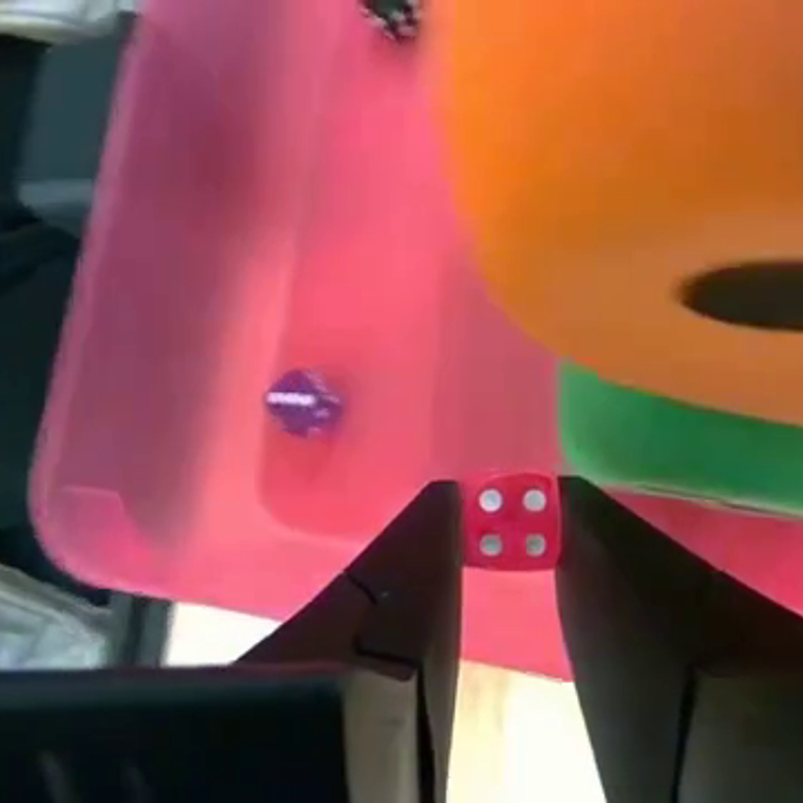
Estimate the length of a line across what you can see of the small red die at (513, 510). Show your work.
True span: about 1.3 cm
Edge pixels: (513, 473), (513, 569)
Apparent span = 569 - 473 = 96 px
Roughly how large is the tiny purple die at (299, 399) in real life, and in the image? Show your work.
True span: about 1.9 cm
Edge pixels: (281, 379), (327, 431)
Apparent span = sqrt((327 - 281)^2 + (431 - 379)^2) = 69 px
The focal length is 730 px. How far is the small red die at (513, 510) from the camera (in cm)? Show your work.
Distance from the camera = focal length * true span / apparent span = 730 * 1.3 / 96 = 9.9 cm
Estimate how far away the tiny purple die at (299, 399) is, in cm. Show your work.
Distance from the camera = focal length * true span / apparent span = 730 * 1.9 / 69 = 20.1 cm
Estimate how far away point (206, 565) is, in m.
0.18
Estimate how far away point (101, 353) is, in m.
0.14
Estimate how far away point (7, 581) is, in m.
0.56
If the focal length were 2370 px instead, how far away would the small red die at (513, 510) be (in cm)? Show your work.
Distance from the camera = focal length * true span / apparent span = 2370 * 1.3 / 96 = 32.1 cm
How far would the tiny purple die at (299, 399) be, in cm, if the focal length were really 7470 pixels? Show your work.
Distance from the camera = focal length * true span / apparent span = 7470 * 1.9 / 69 = 205.7 cm
